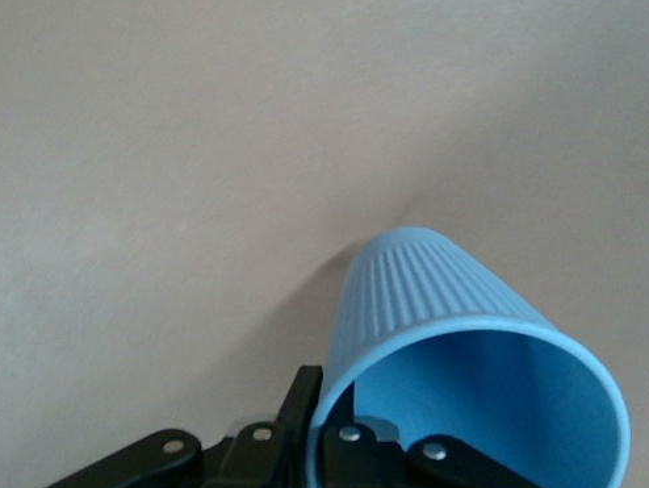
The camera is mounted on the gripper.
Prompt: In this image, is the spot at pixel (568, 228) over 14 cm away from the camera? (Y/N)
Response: Y

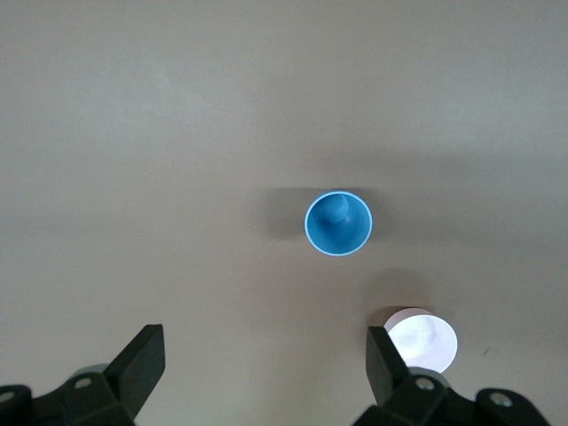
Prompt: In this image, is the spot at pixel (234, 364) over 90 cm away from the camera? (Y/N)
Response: N

